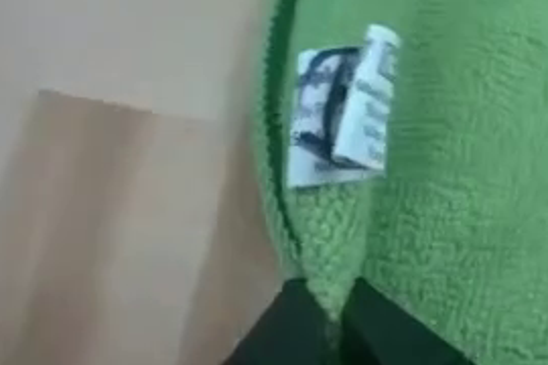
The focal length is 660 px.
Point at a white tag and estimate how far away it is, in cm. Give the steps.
Location: (331, 106)
Endpoints: (295, 101), (387, 112)
Size in pixels = √((387 − 295)² + (112 − 101)²) = 93 px
Actual size ≈ 1.7 cm
Distance from the camera = focal length × actual size / size in pixels = 660 × 1.7 / 93 = 12.1 cm
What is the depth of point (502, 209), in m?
0.120
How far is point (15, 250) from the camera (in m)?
0.121
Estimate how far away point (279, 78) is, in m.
0.131
